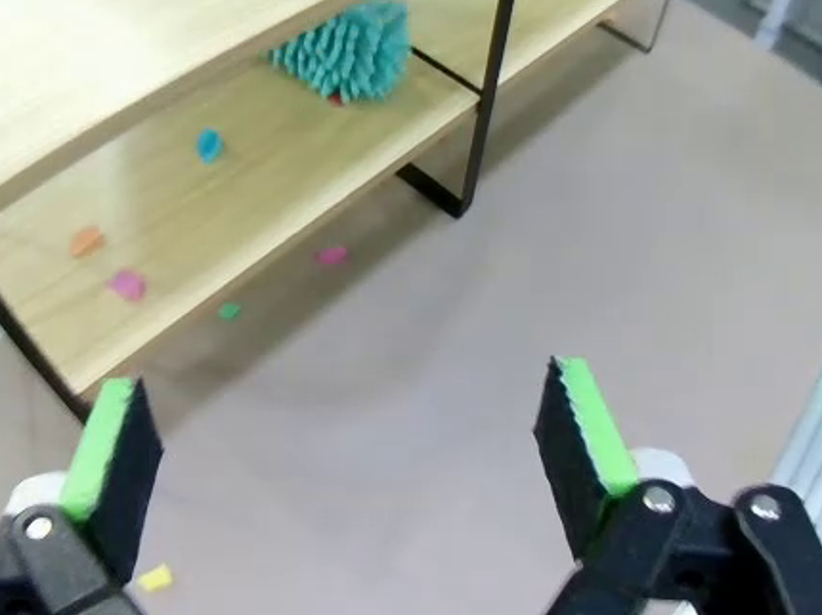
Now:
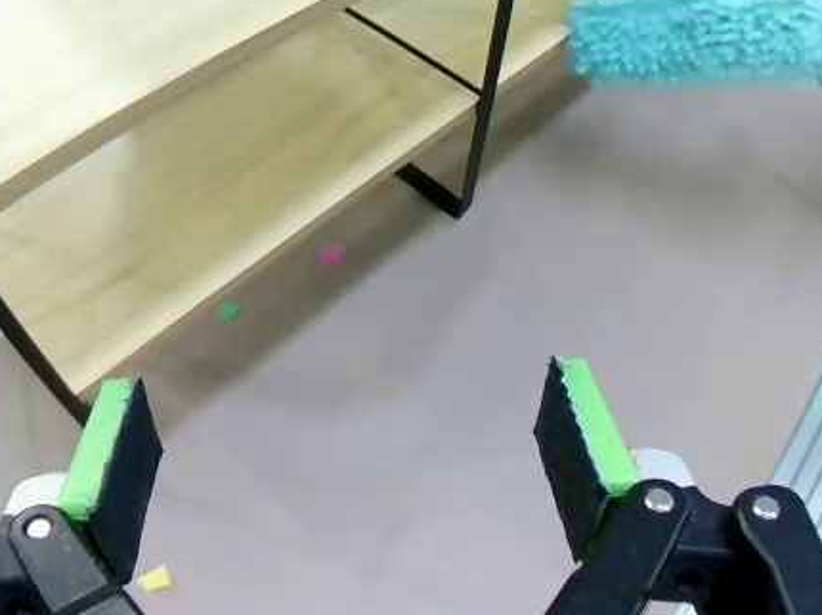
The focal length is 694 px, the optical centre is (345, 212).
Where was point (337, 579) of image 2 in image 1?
[337, 579]
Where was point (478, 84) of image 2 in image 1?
[479, 85]
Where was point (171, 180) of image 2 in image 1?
[172, 180]
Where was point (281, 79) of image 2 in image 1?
[282, 79]
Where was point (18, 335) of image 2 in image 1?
[20, 334]
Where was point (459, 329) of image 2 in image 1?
[459, 329]
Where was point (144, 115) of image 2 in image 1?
[146, 115]
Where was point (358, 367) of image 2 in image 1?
[358, 367]
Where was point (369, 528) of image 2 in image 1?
[370, 527]
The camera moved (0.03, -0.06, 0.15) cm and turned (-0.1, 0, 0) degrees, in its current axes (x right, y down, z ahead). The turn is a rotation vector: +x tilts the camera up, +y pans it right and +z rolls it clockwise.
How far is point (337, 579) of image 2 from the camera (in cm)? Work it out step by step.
Same point in image 1: (337, 579)
Lens distortion: too large to triangulate
Estimated depth: about 48.1 cm
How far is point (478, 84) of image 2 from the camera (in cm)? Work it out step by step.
Same point in image 1: (479, 85)
Lens distortion: small
Corrected for the turn = (479, 85) rotated by (0.1, 0, 0) degrees = (479, 84)
Shift in x = 479 - 478 = 1 px, too small to triangulate
Estimated depth: about 58.5 cm
